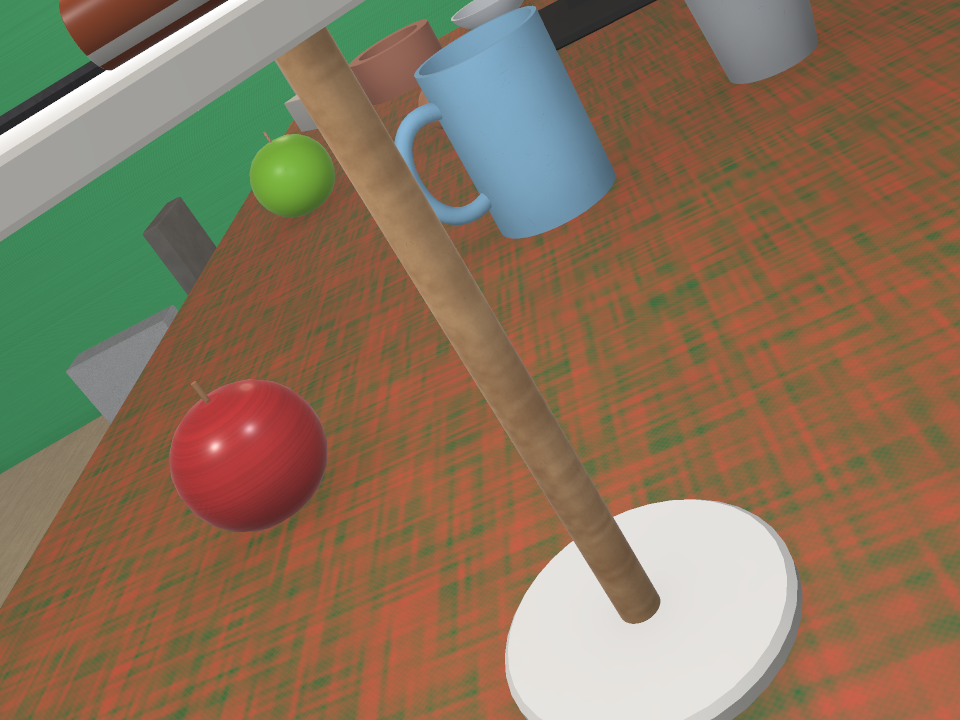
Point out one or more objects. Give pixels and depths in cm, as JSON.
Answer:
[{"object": "bowl", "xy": [483, 14], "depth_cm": 110.1}]

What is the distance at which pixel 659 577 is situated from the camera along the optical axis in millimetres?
271

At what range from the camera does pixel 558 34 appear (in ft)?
2.883

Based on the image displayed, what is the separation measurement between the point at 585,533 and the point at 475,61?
0.317 meters

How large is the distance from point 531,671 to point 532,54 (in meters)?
0.340

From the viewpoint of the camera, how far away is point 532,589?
0.962 feet

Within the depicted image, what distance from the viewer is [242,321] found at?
0.683 meters

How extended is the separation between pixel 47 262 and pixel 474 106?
3125 mm

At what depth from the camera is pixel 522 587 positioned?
30.9 centimetres

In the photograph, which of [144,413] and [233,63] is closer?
[233,63]

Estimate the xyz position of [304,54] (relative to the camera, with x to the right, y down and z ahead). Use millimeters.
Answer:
(-34, -59, 188)

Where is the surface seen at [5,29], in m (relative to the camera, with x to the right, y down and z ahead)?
(-1.447, -1.008, 2.960)

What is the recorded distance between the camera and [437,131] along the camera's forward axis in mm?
851

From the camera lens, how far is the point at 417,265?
0.210 metres

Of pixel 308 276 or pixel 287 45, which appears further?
pixel 308 276

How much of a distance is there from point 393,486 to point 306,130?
85.8 centimetres

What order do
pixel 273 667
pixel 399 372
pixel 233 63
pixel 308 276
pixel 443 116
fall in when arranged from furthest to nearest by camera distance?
pixel 308 276 > pixel 443 116 > pixel 399 372 > pixel 273 667 > pixel 233 63

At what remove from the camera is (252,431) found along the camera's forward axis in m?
0.387
